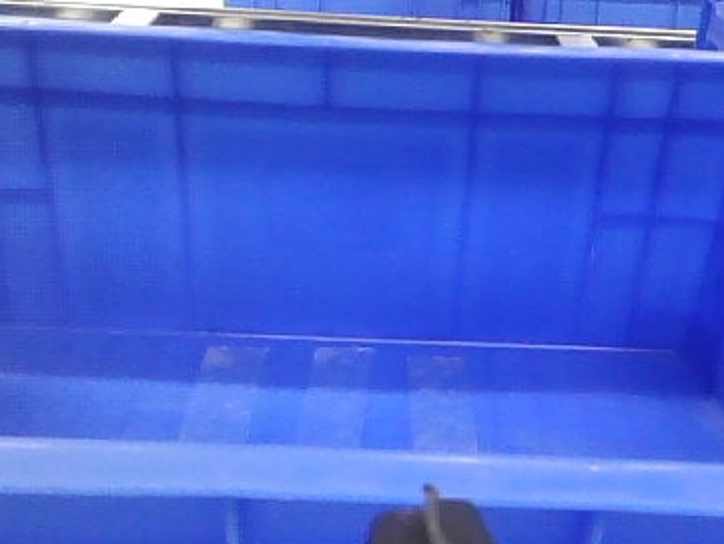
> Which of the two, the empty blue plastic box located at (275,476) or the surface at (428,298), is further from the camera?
surface at (428,298)
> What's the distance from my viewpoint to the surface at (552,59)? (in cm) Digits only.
40.7
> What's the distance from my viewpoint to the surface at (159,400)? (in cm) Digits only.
42.3
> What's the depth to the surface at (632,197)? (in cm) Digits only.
43.2
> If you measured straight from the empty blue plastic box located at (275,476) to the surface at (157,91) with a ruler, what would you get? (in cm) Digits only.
28.2
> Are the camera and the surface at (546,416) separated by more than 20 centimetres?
yes
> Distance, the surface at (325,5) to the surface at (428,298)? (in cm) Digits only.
64.7
